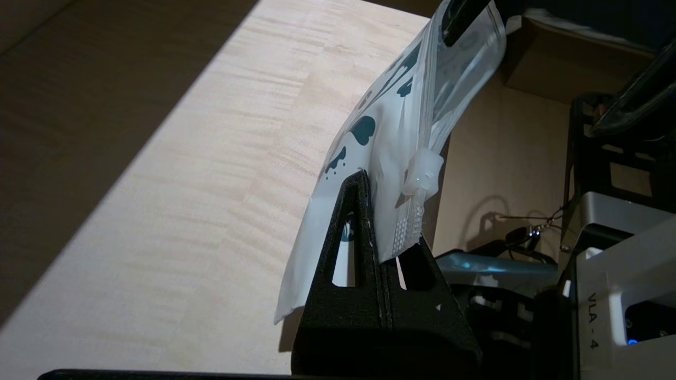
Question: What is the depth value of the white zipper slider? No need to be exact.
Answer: 91 millimetres

